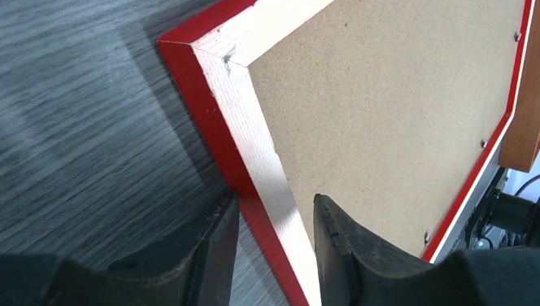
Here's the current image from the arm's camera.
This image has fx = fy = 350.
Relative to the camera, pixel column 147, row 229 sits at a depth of 12.6 cm.
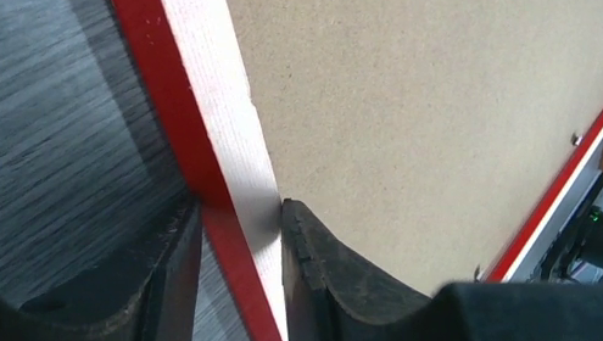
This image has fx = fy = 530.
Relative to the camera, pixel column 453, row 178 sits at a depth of 28.4 cm.
